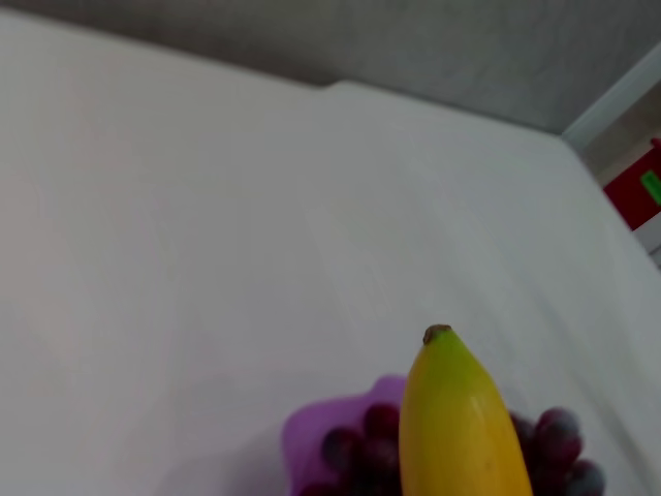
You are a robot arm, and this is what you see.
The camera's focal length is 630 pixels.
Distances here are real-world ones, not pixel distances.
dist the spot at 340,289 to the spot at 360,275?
Approximately 2.5 cm.
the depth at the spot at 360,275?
Approximately 40.1 cm.
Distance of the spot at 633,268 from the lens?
Approximately 64.7 cm.
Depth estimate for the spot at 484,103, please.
Approximately 67.0 cm.
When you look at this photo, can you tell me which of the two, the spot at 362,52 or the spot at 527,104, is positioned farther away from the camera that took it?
The spot at 527,104.
